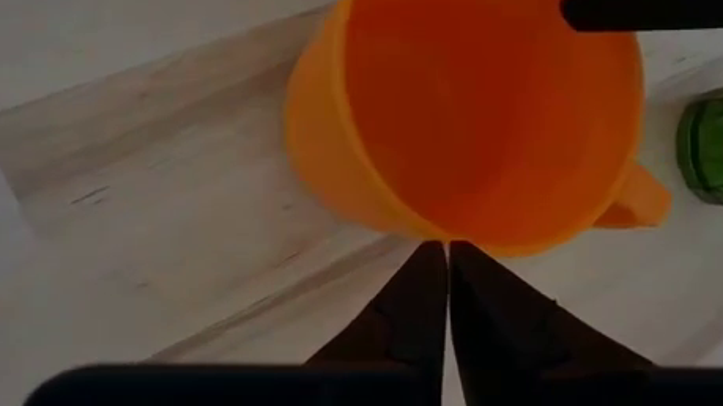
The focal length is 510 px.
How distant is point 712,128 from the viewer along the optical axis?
23.4 centimetres

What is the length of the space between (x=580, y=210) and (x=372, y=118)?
0.286 ft

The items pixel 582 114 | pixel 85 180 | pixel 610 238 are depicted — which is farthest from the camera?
pixel 610 238

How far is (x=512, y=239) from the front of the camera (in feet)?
0.434

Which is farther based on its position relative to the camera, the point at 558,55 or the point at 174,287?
the point at 174,287

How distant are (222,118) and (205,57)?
0.89 inches

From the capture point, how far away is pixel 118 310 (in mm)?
179

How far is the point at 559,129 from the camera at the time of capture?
15.7cm

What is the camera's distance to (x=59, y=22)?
17.2 centimetres

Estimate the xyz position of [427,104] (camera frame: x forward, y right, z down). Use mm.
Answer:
(192, 25, -38)

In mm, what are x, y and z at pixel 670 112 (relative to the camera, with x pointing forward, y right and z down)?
(252, 162, -47)

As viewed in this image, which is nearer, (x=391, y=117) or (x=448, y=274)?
(x=448, y=274)

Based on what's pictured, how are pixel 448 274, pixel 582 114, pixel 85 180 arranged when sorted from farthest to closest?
1. pixel 85 180
2. pixel 582 114
3. pixel 448 274

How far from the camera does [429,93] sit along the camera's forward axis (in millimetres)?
191

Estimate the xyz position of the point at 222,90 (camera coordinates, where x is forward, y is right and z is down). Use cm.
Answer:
(18.7, -5.0, -4.1)

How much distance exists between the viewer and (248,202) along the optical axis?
0.625 feet

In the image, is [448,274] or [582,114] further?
[582,114]

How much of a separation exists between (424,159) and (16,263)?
140 mm

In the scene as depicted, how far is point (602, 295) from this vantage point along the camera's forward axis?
9.42 inches

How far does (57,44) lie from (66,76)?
0.035ft

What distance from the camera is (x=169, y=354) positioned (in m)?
0.184

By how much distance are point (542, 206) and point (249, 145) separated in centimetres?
10.6

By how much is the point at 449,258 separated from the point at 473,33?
0.329 ft
